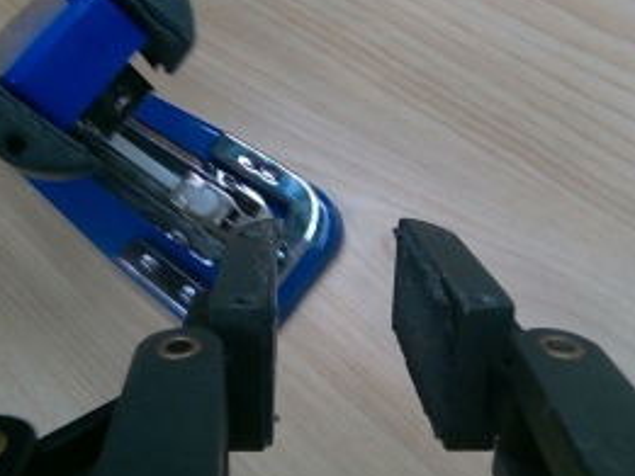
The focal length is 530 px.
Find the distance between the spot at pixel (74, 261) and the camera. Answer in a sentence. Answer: That's 177 mm.
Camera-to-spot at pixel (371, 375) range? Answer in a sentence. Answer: I'd say 151 mm.
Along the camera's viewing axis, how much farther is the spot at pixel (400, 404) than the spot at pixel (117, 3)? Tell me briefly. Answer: 58 mm farther.
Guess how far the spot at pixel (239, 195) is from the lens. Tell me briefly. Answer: Approximately 158 mm.
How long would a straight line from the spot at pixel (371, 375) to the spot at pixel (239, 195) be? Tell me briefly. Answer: roughly 65 mm
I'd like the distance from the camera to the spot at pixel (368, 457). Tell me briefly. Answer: Depth: 142 mm.
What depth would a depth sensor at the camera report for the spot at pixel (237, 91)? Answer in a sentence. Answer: I'd estimate 200 mm.
